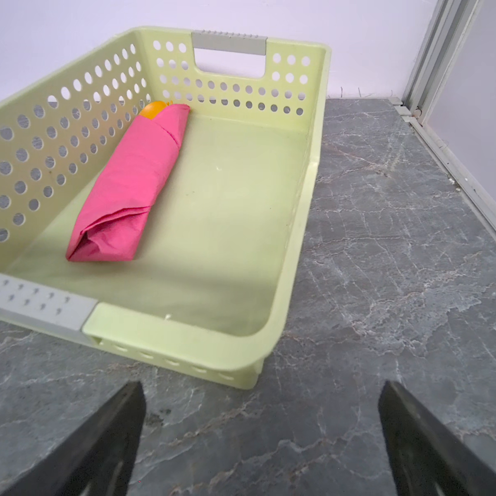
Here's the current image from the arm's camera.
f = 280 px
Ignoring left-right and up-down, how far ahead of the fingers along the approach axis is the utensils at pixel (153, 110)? 26.5 cm from the fingertips.
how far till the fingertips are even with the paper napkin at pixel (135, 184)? Close to 15.9 cm.
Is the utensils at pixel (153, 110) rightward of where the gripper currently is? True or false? false
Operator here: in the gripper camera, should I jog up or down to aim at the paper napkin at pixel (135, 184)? I'd say up.
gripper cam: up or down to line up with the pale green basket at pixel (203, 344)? Up, in its own frame.
